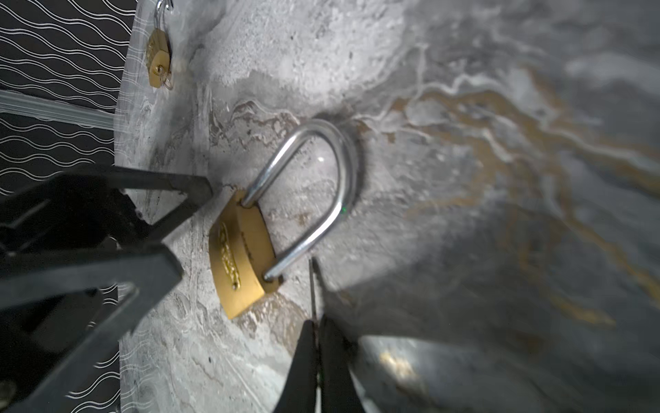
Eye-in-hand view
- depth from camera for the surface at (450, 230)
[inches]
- I'd say 2.6 in.
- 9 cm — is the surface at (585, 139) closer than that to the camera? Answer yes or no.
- Yes.
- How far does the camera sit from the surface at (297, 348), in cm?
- Its depth is about 7.5 cm.
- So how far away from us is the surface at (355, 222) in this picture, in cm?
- 9.0 cm from the camera.
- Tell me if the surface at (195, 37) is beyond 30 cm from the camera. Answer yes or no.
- No.
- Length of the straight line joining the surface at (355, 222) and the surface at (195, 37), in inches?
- 9.1 in
